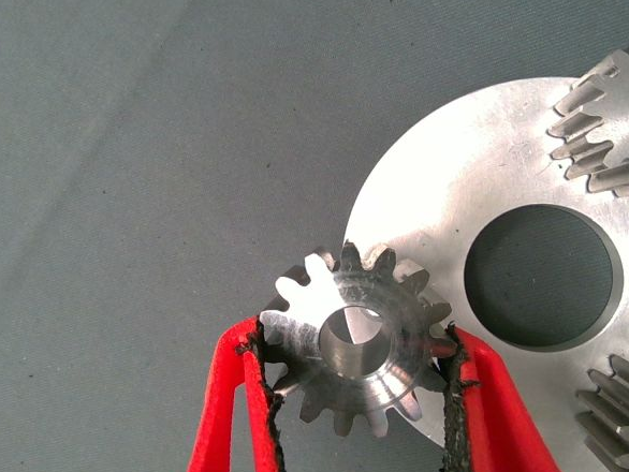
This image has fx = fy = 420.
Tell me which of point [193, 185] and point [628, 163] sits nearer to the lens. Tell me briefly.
Point [628, 163], I think.

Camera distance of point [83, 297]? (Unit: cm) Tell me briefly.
It's 17.7 centimeters away.

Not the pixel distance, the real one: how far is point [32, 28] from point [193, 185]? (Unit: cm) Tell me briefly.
Roughly 10.4 centimeters.

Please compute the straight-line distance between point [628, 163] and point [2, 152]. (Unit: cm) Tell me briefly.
Somewhere around 23.6 centimeters.

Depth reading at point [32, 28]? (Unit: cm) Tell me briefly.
Depth: 18.0 centimeters.

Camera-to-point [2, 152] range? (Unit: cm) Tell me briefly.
Around 18.3 centimeters.

